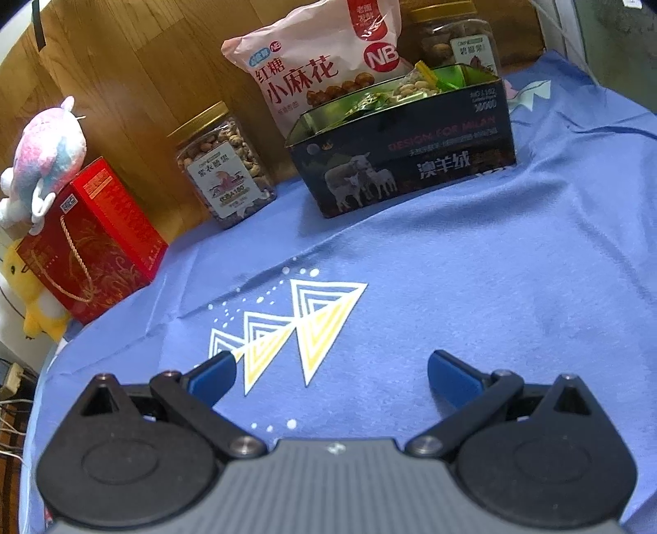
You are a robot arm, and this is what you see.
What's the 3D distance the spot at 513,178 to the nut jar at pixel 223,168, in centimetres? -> 31.1 cm
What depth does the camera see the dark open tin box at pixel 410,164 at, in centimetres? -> 24.6 cm
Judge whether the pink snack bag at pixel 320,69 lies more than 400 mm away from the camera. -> Nope
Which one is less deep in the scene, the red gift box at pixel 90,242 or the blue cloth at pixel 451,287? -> The blue cloth
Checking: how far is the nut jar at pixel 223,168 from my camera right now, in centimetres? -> 33.6 cm
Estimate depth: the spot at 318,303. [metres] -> 0.214 m
